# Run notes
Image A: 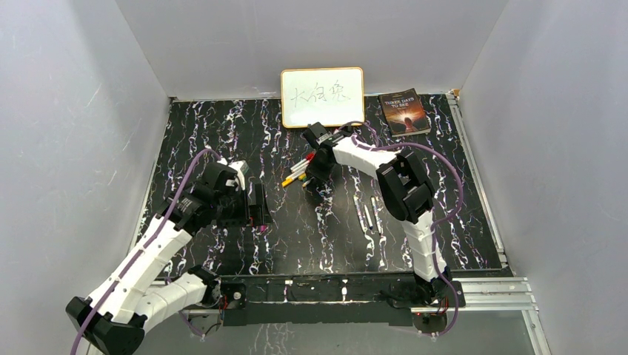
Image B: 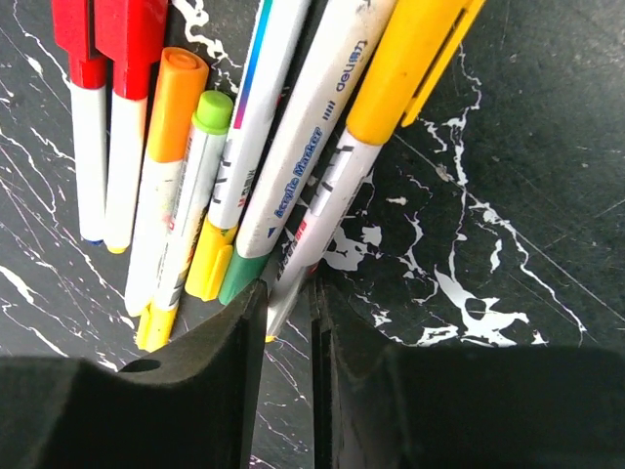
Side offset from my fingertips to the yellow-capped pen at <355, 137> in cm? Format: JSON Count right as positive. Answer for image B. {"right_cm": 1.9}
